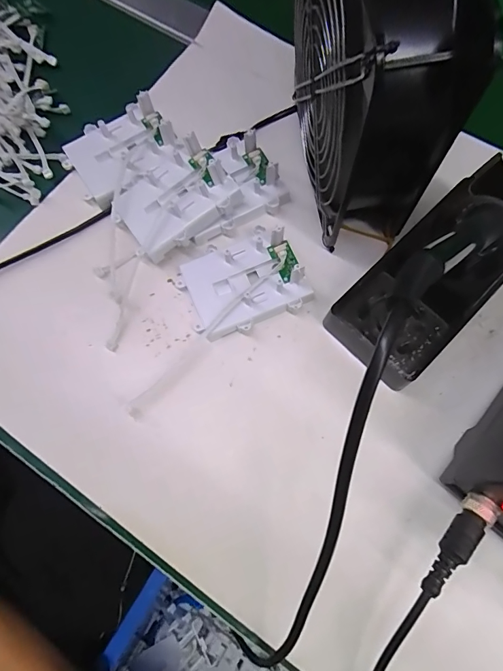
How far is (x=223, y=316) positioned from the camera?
0.27m

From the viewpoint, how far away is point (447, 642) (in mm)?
220

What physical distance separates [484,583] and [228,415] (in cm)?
18.8

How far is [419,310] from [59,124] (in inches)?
13.05

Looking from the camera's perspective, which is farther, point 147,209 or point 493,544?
point 147,209

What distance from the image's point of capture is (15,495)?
1.226 ft

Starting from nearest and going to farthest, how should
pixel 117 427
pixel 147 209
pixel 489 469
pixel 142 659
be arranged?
pixel 489 469 → pixel 117 427 → pixel 147 209 → pixel 142 659

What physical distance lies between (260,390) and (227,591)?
127 mm

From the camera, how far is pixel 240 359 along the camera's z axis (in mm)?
270

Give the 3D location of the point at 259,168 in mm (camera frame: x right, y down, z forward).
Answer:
(6, -127, 300)

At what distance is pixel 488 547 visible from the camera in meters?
0.23

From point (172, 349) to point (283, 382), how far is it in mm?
82

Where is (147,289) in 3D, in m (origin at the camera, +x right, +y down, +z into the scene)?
(-0.077, -0.033, 0.287)

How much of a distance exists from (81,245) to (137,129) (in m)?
0.10

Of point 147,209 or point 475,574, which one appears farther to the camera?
point 147,209

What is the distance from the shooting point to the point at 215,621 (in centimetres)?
55.9

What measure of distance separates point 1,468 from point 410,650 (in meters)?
0.39

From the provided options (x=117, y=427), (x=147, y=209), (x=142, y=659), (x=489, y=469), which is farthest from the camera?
(x=142, y=659)

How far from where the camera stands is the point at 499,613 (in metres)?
0.22

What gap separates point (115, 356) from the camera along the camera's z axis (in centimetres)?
27.2

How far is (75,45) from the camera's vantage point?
414 millimetres

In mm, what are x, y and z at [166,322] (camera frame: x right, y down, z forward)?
(-62, -9, 280)

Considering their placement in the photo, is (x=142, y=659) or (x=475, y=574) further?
(x=142, y=659)
